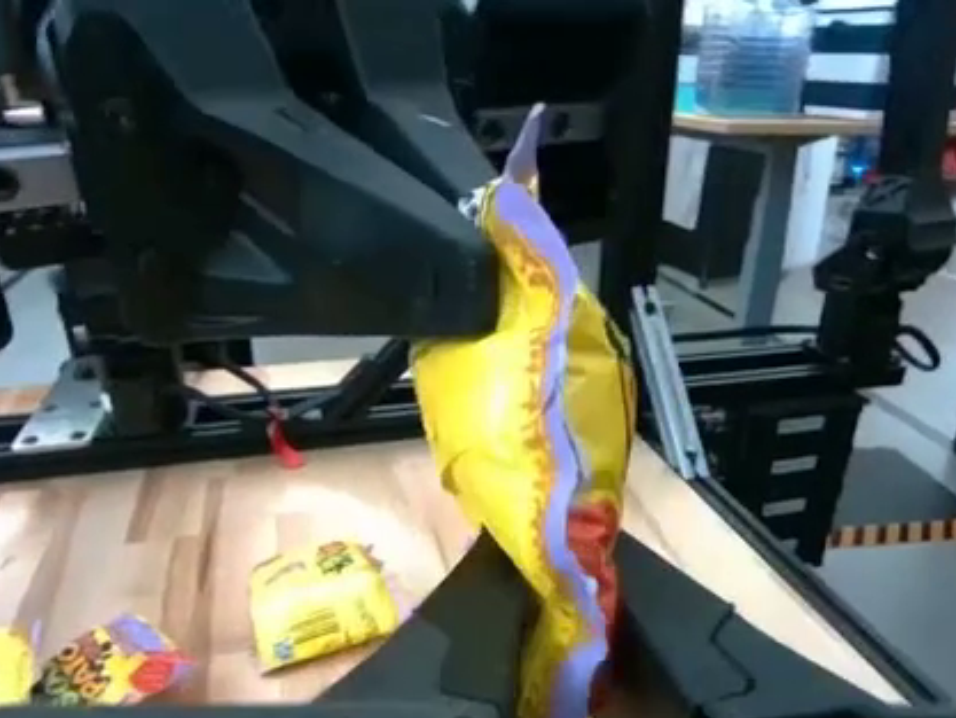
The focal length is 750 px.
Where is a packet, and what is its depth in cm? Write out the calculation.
Position in the image: (526, 391)
Endpoints: (441, 470), (634, 411)
Span in the image = sqrt((634 - 441)^2 + (470 - 411)^2) = 202 px
True span: about 2.5 cm
Distance = focal length * true span / span in the image = 750 * 2.5 / 202 = 9.3 cm
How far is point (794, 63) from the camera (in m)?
1.859
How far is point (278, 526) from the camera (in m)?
0.456
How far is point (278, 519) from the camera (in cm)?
46.4
